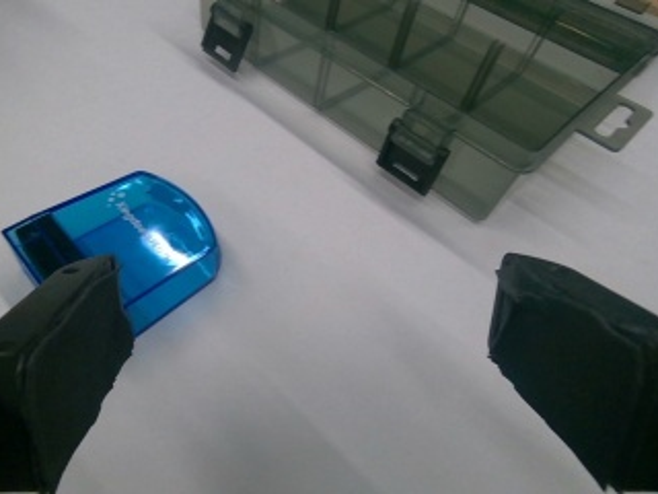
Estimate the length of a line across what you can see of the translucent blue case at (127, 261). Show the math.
Physical size ~ 5.0 cm
Edge pixels: (83, 194), (163, 314)
Size in pixels = sqrt((163 - 83)**2 + (314 - 194)**2) = 144 px
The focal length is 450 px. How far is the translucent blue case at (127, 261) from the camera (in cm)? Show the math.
Depth = focal length * physical size / size in pixels = 450 * 5.0 / 144 = 15.6 cm
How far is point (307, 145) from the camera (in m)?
0.214
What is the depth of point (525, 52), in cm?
25.4
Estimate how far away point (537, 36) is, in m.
0.245
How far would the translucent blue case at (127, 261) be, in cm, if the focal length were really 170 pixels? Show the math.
Depth = focal length * physical size / size in pixels = 170 * 5.0 / 144 = 5.9 cm
